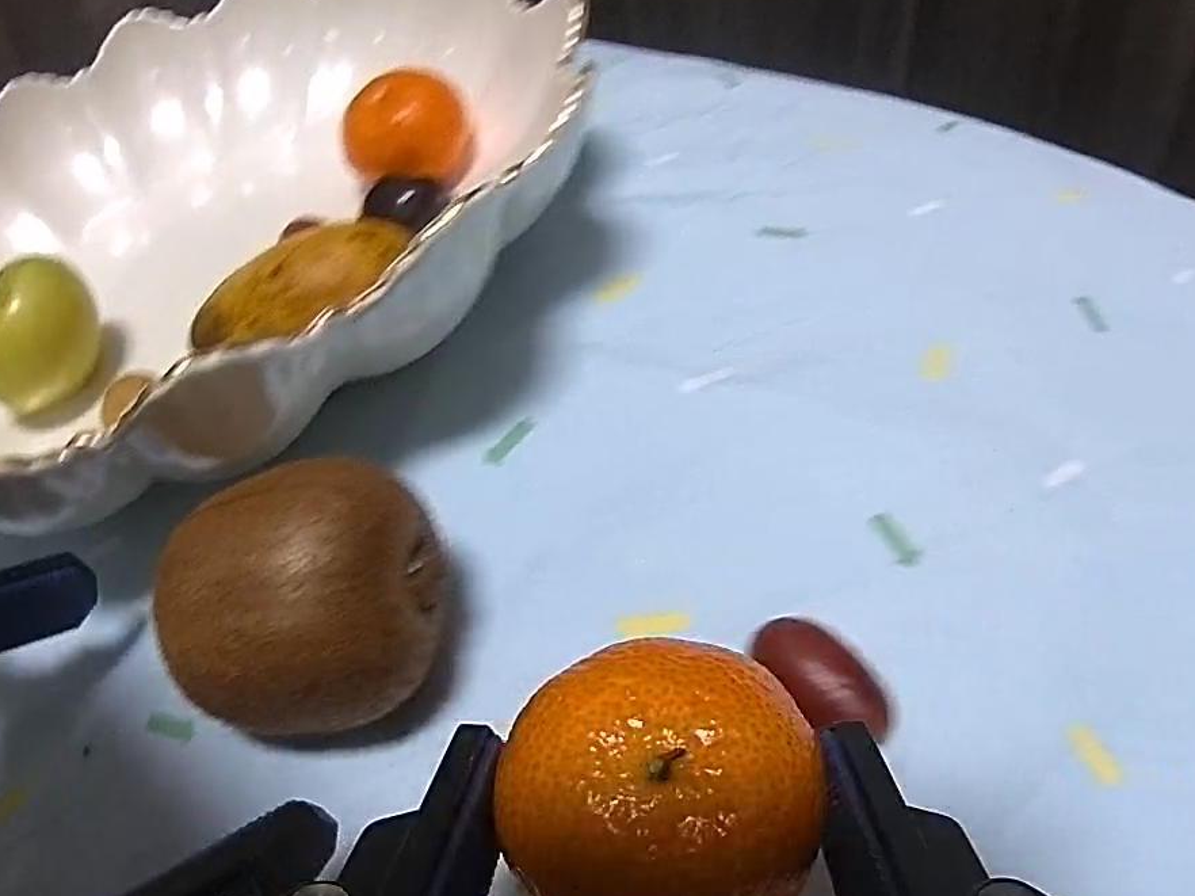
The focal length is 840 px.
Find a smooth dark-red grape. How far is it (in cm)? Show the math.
Position in the image: (824, 670)
Edge pixels: (774, 620), (880, 740)
Span in the image = √((880 − 774)² + (740 − 620)²) = 160 px
True span ≈ 3.1 cm
Depth = focal length × true span / span in the image = 840 × 3.1 / 160 = 16.3 cm
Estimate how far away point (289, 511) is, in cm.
14.2
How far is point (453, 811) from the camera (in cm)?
9.5
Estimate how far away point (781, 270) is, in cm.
24.7
